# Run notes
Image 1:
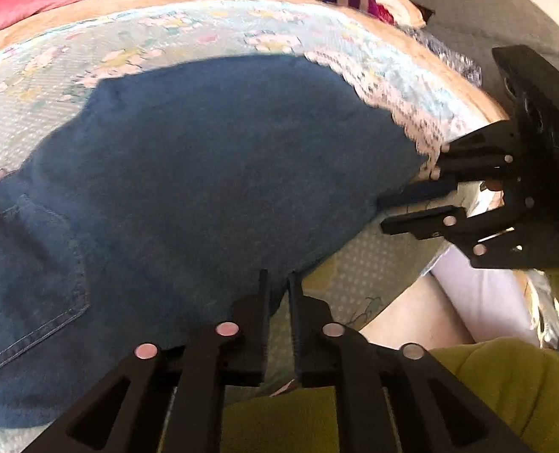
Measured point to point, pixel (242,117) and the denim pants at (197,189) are 81 millimetres apart.
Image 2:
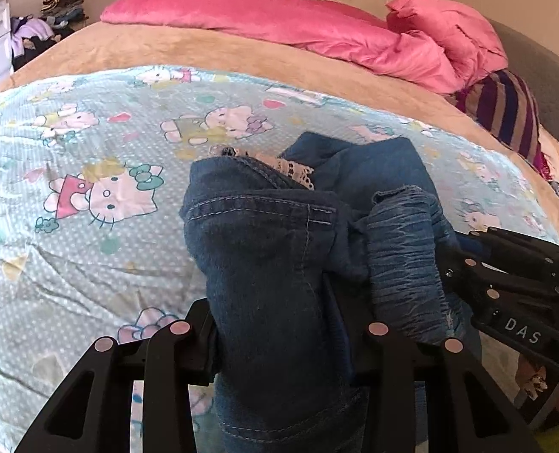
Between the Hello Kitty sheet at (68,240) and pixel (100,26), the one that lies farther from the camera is pixel (100,26).
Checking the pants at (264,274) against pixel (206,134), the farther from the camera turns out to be pixel (206,134).
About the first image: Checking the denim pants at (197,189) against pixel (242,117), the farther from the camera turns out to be pixel (242,117).
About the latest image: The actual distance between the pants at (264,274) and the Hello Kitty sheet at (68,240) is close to 181 millimetres.
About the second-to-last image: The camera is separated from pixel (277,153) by 183 millimetres.
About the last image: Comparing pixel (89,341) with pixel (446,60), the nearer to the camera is pixel (89,341).
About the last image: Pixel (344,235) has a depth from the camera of 116 millimetres.
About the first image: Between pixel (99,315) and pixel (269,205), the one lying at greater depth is pixel (269,205).
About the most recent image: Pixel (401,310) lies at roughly 104 millimetres from the camera.
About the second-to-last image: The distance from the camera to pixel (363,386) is 53 millimetres.
